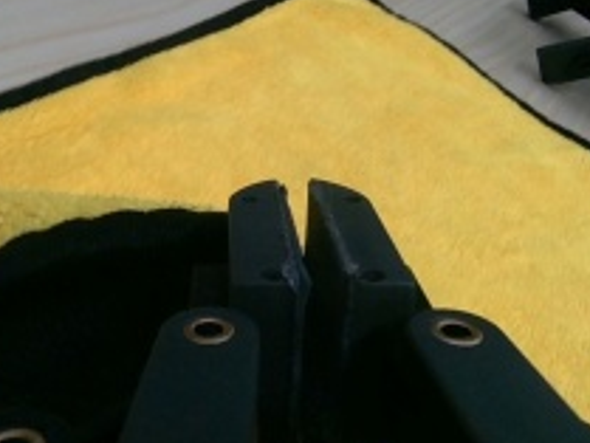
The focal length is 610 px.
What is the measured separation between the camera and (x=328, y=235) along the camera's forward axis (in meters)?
0.093

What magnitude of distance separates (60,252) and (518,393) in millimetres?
118

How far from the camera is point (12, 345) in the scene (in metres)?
0.138

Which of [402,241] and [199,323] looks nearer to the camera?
[199,323]

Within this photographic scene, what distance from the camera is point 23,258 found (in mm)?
146

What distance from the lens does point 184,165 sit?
0.709 ft

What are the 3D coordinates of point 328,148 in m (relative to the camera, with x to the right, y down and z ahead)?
(0.013, -0.031, 0.255)

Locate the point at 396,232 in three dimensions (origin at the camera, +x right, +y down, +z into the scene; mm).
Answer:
(38, 4, 237)

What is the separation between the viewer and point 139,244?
15.9cm

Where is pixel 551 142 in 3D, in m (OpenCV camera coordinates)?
(0.133, -0.042, 0.329)

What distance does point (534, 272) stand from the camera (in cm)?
25.5

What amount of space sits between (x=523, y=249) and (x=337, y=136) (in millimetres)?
90

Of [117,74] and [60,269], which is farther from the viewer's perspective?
[117,74]

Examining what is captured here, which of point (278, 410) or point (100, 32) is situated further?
point (100, 32)

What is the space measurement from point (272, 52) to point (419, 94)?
80mm

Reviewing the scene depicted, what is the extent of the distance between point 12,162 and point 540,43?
1.205 feet

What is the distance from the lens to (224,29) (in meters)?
0.281

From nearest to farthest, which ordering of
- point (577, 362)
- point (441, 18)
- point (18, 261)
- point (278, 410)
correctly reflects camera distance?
point (278, 410), point (18, 261), point (577, 362), point (441, 18)

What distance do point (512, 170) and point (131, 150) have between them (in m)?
0.182

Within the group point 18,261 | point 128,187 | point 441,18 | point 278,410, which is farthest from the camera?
point 441,18

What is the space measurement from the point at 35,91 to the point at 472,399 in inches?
7.68

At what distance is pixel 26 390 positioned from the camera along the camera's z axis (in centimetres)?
13.1

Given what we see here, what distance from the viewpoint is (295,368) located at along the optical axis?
0.085 meters
